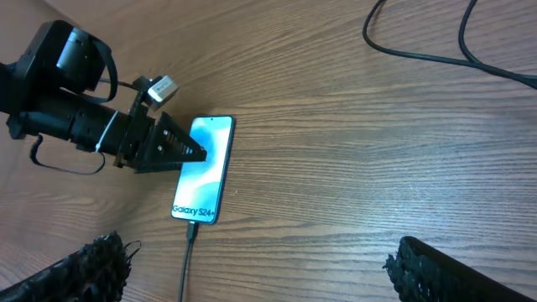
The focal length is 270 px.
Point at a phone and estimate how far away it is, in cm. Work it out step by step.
Pixel: (202, 176)
Edges: (193, 220), (214, 116)
Span in pixels = √((214 − 193)² + (220 − 116)²) = 106 px
Physical span ≈ 15.8 cm
Depth = focal length × physical span ÷ span in pixels = 270 × 15.8 ÷ 106 = 40.2 cm
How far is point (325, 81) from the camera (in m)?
0.358
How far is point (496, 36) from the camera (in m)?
0.276
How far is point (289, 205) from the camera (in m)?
0.325
